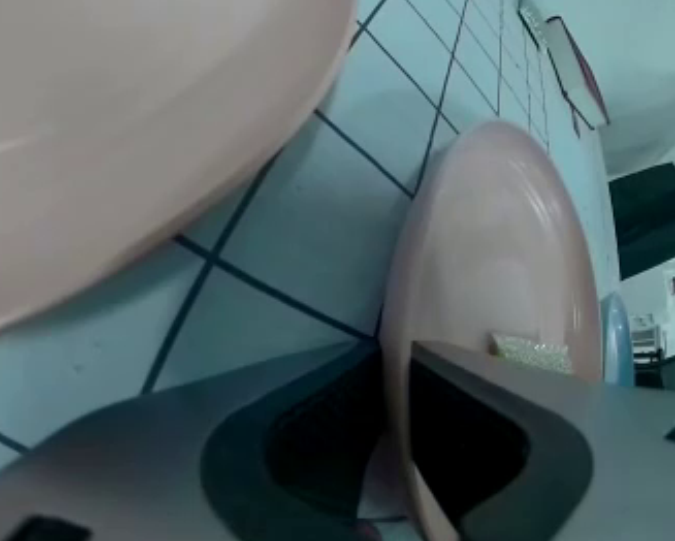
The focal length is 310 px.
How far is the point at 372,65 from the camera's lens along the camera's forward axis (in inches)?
5.17

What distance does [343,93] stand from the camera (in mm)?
121

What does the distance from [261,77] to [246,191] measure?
0.036 meters

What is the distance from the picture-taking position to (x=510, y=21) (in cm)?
29.3

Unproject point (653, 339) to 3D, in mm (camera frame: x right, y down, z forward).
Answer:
(2363, 708, 1742)

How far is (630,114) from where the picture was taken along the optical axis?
66.1 centimetres

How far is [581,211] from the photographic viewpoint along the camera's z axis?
1.113 ft

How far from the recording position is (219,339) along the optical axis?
9.2 cm

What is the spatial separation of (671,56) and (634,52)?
4.90 inches

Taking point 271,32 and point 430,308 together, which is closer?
point 271,32

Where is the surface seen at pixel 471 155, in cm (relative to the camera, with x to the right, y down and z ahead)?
(7.2, -6.0, 15.0)

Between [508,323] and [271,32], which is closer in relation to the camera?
[271,32]

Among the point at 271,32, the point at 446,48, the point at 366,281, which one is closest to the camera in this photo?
the point at 271,32

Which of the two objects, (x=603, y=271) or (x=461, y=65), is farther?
(x=603, y=271)

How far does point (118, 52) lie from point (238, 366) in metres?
0.097

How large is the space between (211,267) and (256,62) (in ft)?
0.205

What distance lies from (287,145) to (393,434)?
4.37 inches

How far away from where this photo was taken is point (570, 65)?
377 millimetres

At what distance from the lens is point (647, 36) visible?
429mm

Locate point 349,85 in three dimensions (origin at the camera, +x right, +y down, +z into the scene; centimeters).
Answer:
(0.3, -8.2, 12.3)

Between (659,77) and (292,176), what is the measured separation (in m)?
1.159

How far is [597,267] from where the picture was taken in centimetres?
36.3

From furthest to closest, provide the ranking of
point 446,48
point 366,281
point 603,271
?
point 603,271 → point 446,48 → point 366,281
